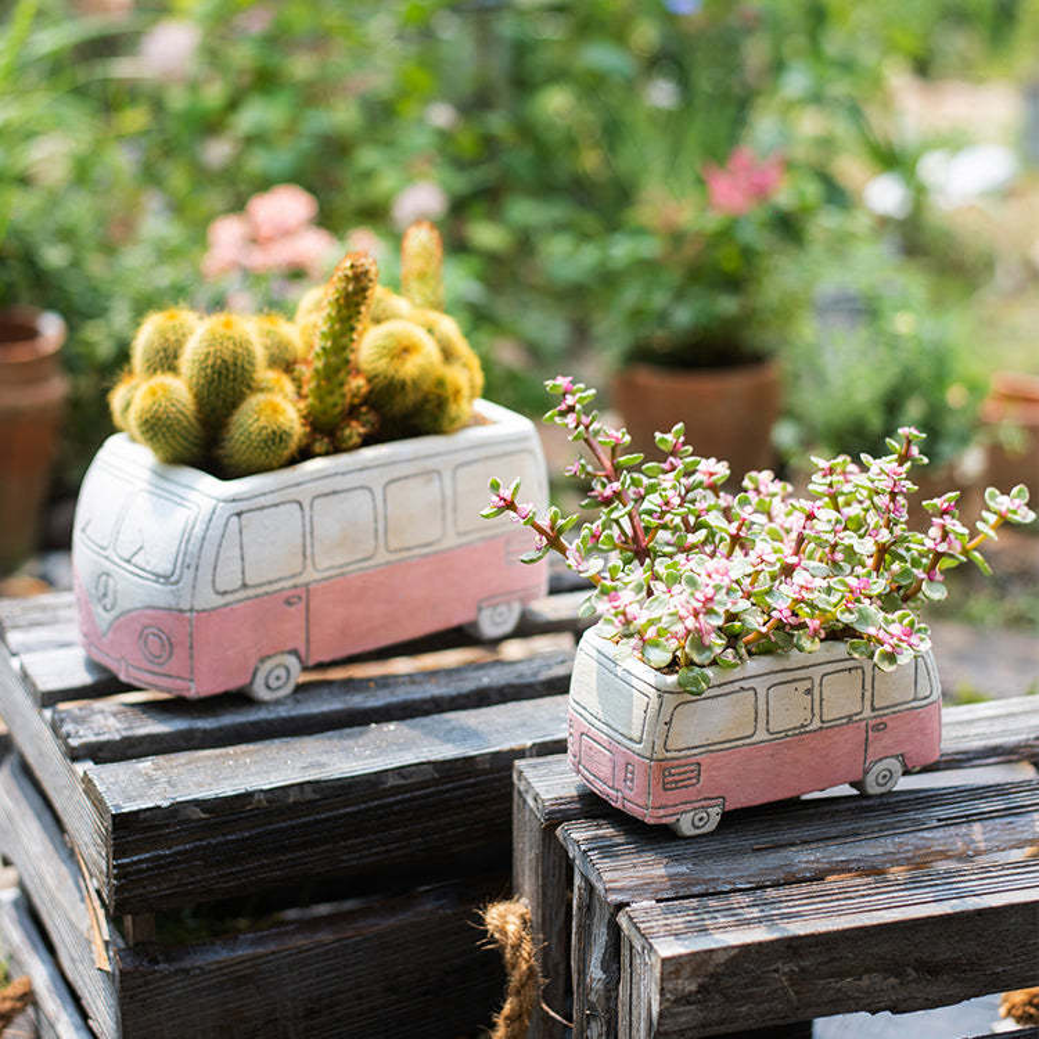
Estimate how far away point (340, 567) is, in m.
1.722
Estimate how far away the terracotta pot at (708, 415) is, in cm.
307.0
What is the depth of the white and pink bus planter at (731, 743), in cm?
158.6
